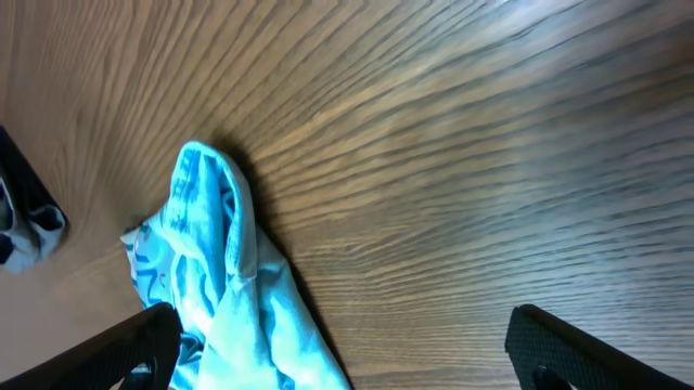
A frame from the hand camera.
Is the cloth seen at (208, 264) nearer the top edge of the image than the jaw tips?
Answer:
yes
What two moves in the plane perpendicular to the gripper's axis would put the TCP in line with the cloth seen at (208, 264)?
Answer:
left 8.5 cm; down 6.0 cm
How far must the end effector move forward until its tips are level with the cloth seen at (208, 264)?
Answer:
10.7 cm
